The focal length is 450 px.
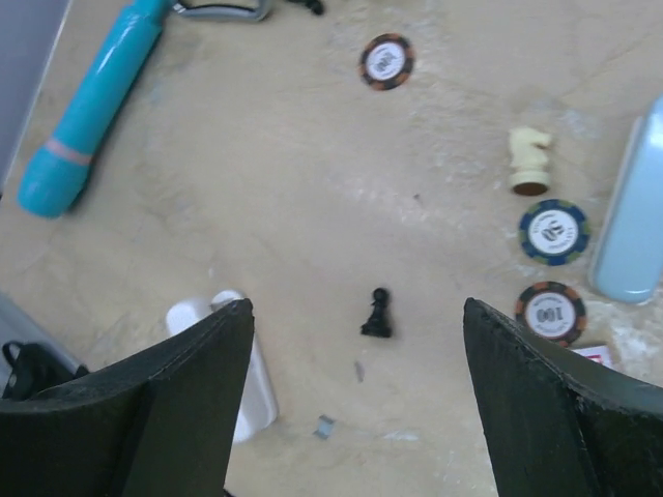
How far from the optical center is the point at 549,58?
0.268 metres

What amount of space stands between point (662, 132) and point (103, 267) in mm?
433

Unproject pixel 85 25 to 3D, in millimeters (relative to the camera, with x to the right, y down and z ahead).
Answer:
(-239, -218, 454)

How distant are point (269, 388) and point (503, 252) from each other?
7.59 inches

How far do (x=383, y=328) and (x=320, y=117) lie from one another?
0.161 metres

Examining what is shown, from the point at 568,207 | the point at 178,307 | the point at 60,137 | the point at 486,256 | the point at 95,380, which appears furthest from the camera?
the point at 60,137

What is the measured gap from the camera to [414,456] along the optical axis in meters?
0.289

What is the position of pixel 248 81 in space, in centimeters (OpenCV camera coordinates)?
(-6.6, -13.4, 36.5)

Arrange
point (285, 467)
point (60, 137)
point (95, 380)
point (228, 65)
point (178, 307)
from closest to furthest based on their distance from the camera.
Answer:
point (95, 380)
point (178, 307)
point (285, 467)
point (228, 65)
point (60, 137)

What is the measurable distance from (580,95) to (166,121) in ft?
1.065

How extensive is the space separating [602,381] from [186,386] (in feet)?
0.268

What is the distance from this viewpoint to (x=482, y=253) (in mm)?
278

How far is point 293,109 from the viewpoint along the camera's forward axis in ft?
1.133

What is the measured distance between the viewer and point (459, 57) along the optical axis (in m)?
0.292

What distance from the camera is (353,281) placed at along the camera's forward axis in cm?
31.6

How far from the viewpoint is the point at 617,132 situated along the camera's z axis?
24.9 centimetres

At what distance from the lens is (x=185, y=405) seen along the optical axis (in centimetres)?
9.6

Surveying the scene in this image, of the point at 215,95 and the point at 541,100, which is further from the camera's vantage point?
the point at 215,95

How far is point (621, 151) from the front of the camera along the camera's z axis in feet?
0.814

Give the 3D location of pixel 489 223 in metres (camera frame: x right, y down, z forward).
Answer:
(0.100, -0.016, 0.278)

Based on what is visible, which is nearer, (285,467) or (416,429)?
(416,429)

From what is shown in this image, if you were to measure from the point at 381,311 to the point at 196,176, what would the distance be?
19.7 centimetres

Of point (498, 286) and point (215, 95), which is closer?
point (498, 286)
